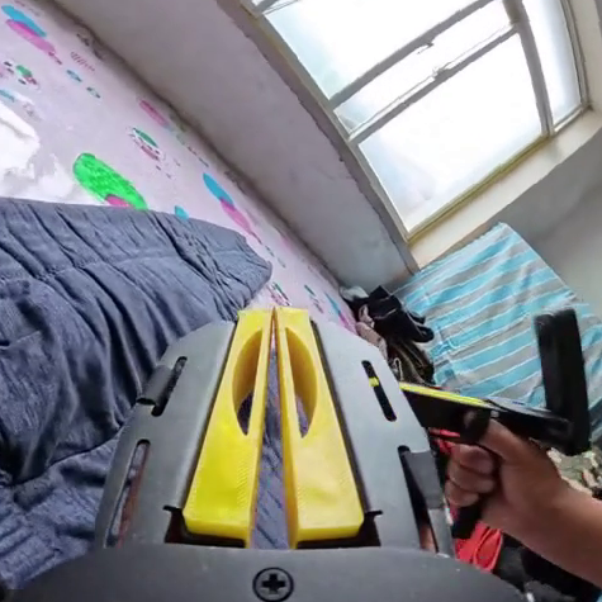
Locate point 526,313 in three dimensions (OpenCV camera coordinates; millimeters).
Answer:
(1359, 63, 1906)

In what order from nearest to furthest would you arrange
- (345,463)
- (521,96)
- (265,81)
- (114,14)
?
(345,463), (114,14), (265,81), (521,96)

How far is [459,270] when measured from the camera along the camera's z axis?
7.747 ft

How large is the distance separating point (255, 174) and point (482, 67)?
1.63m

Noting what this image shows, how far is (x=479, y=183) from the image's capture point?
2453 mm

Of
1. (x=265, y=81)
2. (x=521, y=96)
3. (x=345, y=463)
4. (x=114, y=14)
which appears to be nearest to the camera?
(x=345, y=463)

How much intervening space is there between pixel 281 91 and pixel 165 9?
2.102ft

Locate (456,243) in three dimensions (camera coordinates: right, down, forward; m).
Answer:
(1.155, -0.424, 2.488)

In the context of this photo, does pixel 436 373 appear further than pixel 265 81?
Yes

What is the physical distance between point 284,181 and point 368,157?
635 mm

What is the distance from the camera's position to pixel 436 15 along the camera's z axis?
61.60 inches

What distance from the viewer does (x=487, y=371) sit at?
1.86m

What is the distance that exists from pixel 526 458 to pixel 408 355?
164.2 cm

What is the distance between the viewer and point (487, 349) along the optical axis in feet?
6.37

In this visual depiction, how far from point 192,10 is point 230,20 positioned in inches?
6.58

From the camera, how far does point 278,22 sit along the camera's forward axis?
1.42m

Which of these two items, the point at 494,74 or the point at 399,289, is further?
the point at 399,289

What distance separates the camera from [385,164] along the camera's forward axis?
2.16m

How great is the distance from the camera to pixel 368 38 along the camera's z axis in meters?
1.58

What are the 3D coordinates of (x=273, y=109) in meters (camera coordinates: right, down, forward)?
(-0.117, -0.905, 1.542)

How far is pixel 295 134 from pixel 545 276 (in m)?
1.72

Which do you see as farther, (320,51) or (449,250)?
(449,250)

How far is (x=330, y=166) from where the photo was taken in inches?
72.42
